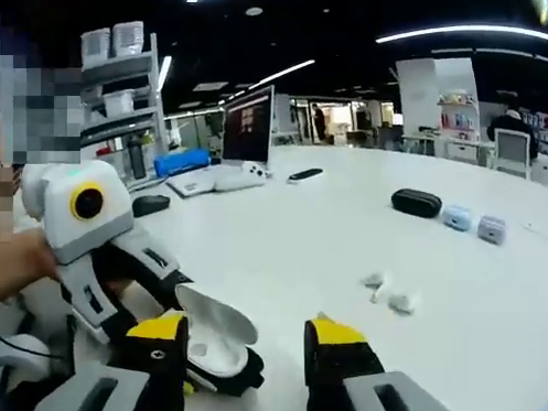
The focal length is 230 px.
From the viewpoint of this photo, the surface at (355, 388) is 5.0 cm away.
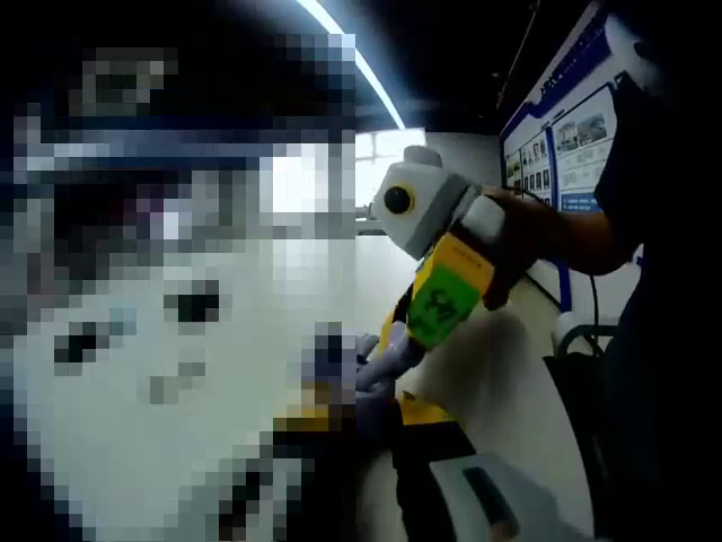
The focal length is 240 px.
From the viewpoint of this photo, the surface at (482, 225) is 9.8 cm away.
